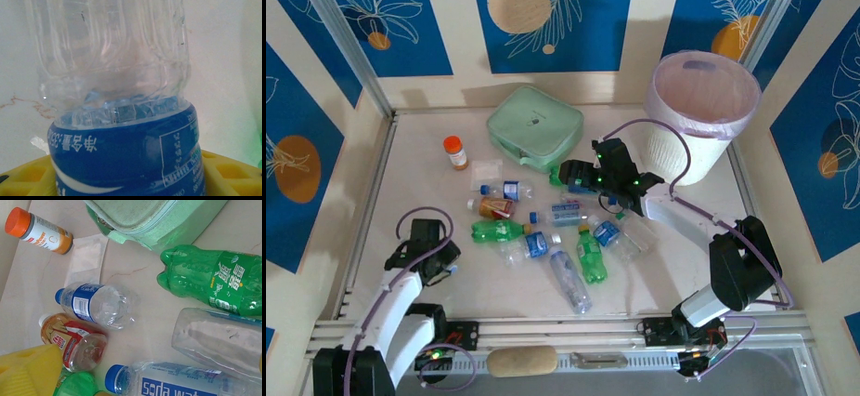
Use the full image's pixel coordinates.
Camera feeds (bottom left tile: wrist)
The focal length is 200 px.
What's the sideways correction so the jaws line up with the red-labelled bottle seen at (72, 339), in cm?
Close to 11.9 cm to the left.
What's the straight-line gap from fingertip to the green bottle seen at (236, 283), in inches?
It measures 4.3 in.
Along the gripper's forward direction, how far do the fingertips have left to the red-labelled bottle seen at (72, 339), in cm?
13.7 cm along the approach axis.
